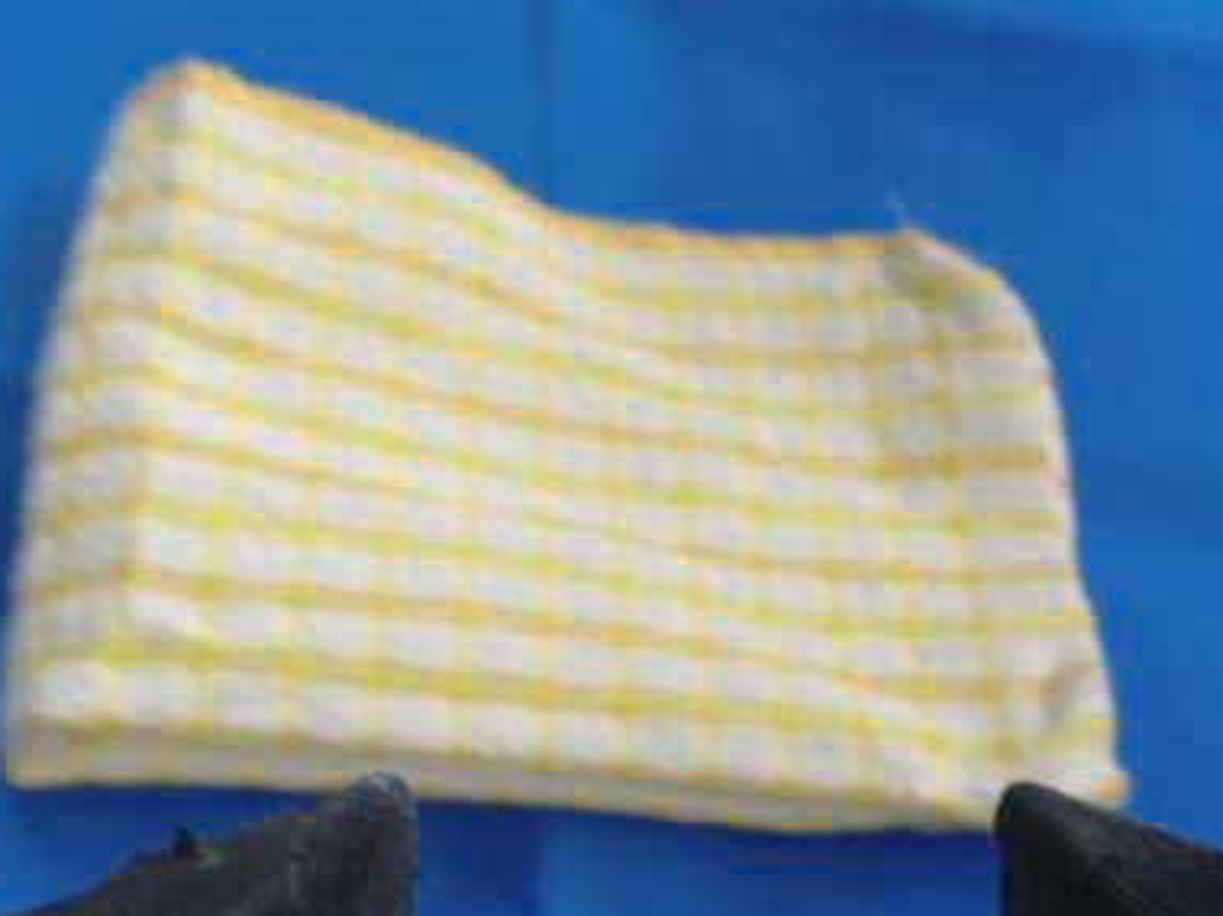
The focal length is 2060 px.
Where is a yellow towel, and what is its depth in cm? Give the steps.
Position in the image: (453, 482)
Opposite edges: (37, 419), (1065, 481)
Apparent span = √((1065 − 37)² + (481 − 419)²) = 1030 px
True span ≈ 18.2 cm
Distance = focal length × true span / apparent span = 2060 × 18.2 / 1030 = 36.4 cm
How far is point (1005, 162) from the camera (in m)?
0.446
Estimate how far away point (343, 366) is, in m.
0.363
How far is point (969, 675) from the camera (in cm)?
35.8
